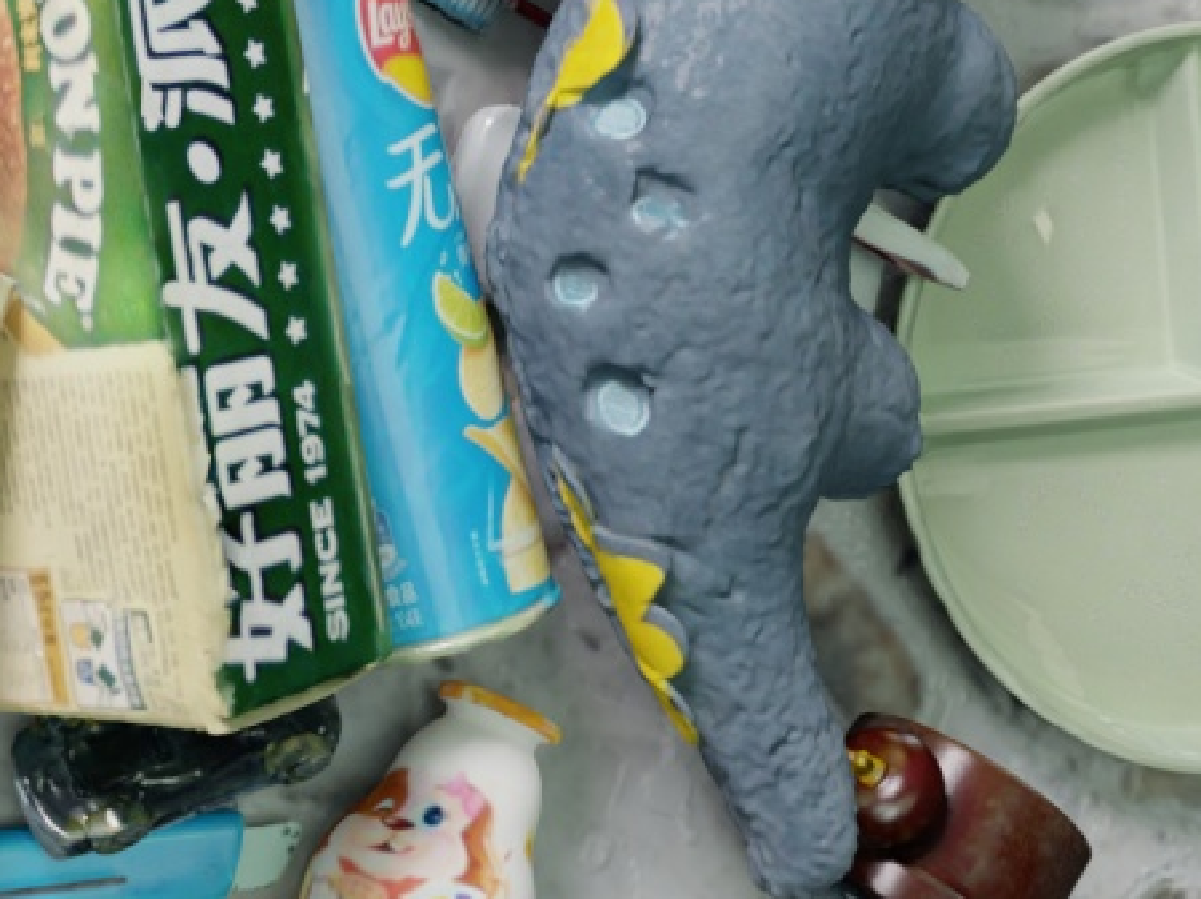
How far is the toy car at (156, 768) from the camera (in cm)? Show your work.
Edges: (14, 786), (328, 765)
Actual size ≈ 8.4 cm
Size in pixels = sqrt((328 - 14)^2 + (786 - 765)^2) = 315 px
Focal length ≈ 2450 px
Depth = focal length * actual size / size in pixels = 2450 * 8.4 / 315 = 65.3 cm
